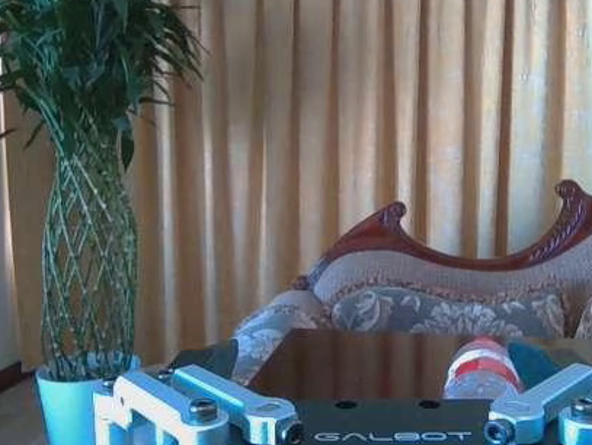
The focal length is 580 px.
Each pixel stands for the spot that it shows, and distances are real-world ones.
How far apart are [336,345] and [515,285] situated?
3.983 feet

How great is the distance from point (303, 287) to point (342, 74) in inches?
38.94

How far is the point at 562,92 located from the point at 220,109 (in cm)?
144.5

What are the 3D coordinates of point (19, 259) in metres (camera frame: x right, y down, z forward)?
(-1.281, 0.172, 2.777)

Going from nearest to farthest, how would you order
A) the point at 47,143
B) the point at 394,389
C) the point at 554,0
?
the point at 394,389
the point at 554,0
the point at 47,143

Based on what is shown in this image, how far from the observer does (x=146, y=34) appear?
1.813m

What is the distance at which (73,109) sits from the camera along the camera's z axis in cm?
188.5

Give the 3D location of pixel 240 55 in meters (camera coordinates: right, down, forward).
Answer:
(-0.235, -0.723, 2.502)

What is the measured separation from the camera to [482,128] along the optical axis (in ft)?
7.582

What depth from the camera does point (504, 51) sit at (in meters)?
2.285

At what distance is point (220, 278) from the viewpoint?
2602mm

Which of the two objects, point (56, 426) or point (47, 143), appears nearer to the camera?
point (56, 426)

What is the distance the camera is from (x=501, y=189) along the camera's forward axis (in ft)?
7.702

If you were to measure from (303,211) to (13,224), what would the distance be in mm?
1358

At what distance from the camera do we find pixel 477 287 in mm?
1755

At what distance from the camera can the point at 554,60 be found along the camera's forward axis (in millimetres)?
2227

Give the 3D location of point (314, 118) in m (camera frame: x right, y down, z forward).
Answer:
(0.085, -0.449, 2.469)

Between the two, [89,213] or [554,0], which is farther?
[554,0]

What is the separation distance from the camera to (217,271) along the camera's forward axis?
259.5 centimetres

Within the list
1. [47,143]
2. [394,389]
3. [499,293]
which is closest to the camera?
[394,389]

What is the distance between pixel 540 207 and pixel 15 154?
92.05 inches

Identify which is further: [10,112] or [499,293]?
[10,112]

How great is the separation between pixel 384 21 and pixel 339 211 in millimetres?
831
